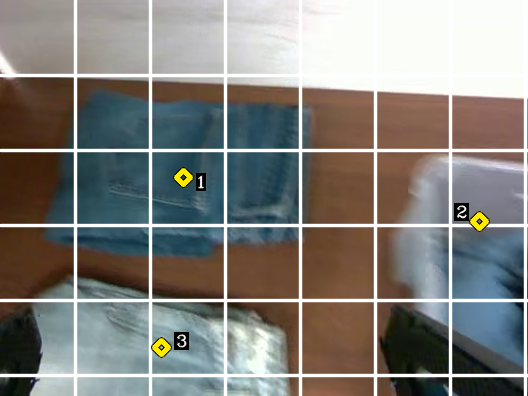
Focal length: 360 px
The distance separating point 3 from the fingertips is 32.2 cm.
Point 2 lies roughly 40.8 cm from the fingertips.
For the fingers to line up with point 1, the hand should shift 4.2 cm to the left.
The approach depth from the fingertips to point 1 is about 35.6 cm.
